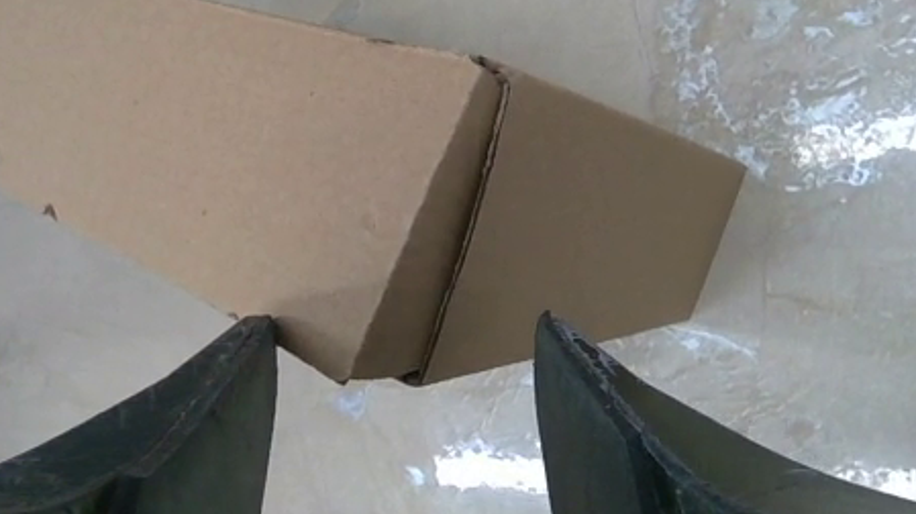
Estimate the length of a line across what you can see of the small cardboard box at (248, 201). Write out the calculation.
Physical size ≈ 6.0 cm
Edge pixels: (225, 309), (287, 20)
Size in pixels = √((287 - 225)² + (309 - 20)²) = 296 px
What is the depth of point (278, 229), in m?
0.158
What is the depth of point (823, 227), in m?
0.270
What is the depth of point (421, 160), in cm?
14.5
